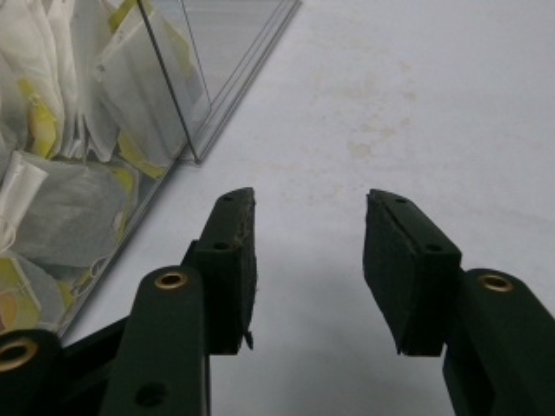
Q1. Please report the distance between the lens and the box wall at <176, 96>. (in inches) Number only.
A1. 5.9

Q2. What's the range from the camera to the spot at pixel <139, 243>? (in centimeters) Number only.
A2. 15.8

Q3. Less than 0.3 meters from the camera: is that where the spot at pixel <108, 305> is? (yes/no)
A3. Yes.

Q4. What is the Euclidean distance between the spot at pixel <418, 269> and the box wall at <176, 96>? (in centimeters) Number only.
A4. 11.8

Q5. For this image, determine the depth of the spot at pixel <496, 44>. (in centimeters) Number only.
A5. 22.2

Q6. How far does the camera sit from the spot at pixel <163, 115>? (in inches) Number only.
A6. 6.4

